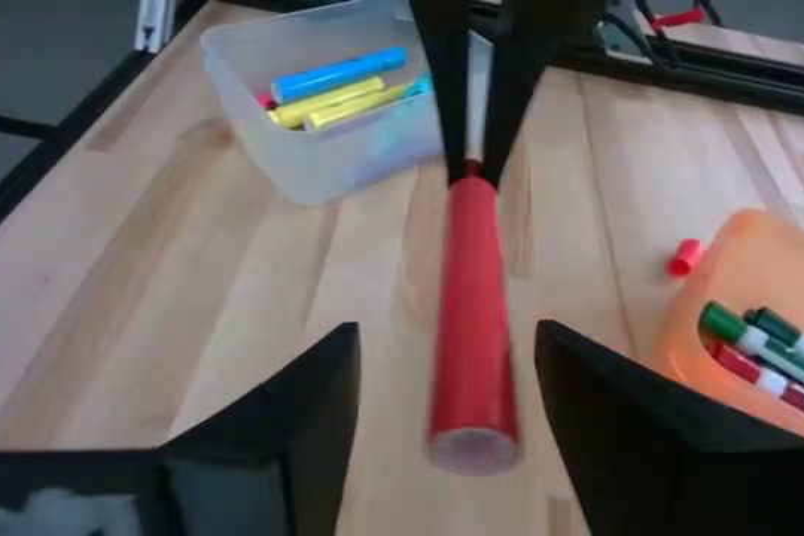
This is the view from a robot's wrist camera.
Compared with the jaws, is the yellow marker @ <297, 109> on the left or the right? Left.
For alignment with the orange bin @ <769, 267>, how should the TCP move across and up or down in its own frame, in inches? 8 in to the right and 2 in down.
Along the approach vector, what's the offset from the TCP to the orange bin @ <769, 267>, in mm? 171 mm.
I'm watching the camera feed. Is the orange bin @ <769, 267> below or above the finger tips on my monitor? Above.
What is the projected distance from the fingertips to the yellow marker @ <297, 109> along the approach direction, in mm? 269 mm.
